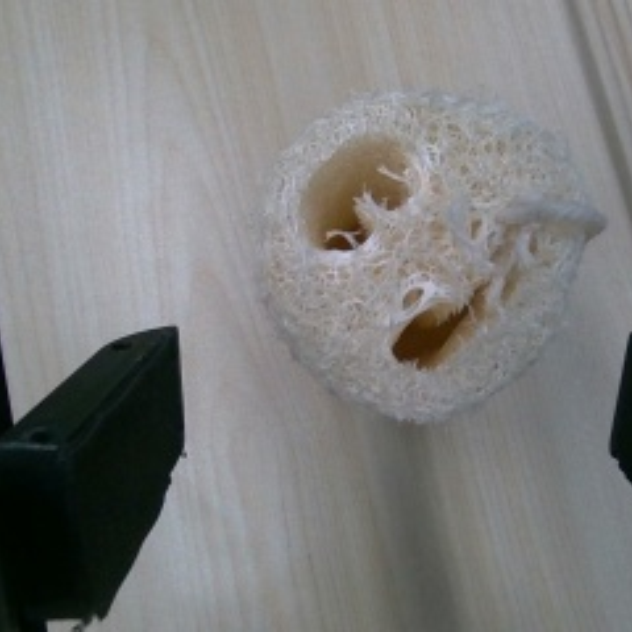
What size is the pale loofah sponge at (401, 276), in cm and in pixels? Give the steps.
Real size ≈ 5.8 cm
Endpoints: (345, 397), (483, 104)
Apparent size = √((483 − 345)² + (397 − 104)²) = 324 px
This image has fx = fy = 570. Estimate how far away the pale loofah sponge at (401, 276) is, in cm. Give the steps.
Depth = focal length × real size ÷ apparent size = 570 × 5.8 ÷ 324 = 10.2 cm
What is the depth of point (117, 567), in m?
0.074
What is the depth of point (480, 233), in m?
0.101
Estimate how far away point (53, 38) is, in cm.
19.9
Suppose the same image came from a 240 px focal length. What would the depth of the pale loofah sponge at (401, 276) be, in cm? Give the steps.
Depth = focal length × real size ÷ apparent size = 240 × 5.8 ÷ 324 = 4.3 cm
